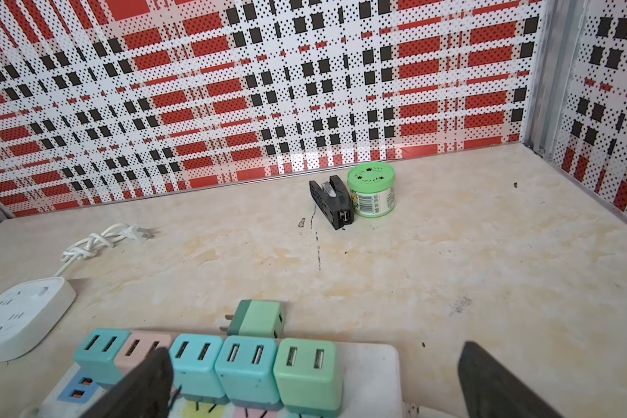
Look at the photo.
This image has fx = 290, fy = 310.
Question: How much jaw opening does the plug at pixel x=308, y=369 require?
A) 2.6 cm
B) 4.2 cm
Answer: B

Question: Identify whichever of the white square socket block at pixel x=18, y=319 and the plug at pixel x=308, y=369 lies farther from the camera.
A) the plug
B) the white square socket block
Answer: B

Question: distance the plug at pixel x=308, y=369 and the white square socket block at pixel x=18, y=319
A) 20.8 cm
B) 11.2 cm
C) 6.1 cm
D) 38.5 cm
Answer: D

